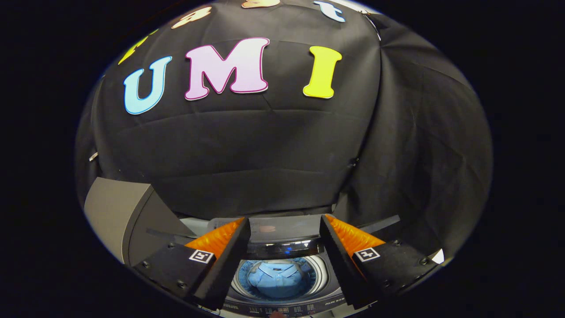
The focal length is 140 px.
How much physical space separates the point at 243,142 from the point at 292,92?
35.6 centimetres

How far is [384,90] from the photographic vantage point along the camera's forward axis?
0.520 m

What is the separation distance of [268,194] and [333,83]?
828mm

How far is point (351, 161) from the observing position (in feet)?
2.866

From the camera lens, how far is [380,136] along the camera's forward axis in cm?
64.4

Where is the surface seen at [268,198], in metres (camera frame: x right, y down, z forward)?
(-0.122, 0.297, 0.934)

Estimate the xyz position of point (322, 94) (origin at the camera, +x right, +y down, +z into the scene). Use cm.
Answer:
(17.1, -36.0, 58.4)

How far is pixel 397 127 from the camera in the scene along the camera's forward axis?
0.521 m

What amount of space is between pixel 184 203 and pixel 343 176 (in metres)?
1.193

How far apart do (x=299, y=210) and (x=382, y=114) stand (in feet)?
3.355

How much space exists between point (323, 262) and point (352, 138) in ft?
2.417

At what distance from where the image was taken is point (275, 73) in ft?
1.597

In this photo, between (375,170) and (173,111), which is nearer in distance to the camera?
(173,111)

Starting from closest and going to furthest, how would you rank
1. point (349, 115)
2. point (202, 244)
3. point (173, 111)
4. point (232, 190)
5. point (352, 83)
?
point (202, 244) < point (173, 111) < point (352, 83) < point (349, 115) < point (232, 190)

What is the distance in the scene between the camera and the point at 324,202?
1105mm

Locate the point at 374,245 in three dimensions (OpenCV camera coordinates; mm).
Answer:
(69, 75, 74)

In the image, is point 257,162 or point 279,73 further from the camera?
point 257,162

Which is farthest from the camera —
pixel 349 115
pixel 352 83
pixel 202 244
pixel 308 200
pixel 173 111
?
pixel 308 200

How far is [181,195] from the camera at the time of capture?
758 mm

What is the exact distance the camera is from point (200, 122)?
21.39 inches

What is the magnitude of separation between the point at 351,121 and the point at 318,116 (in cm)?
20.7

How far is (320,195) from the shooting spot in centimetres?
103.6

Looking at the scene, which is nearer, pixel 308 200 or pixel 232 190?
pixel 232 190
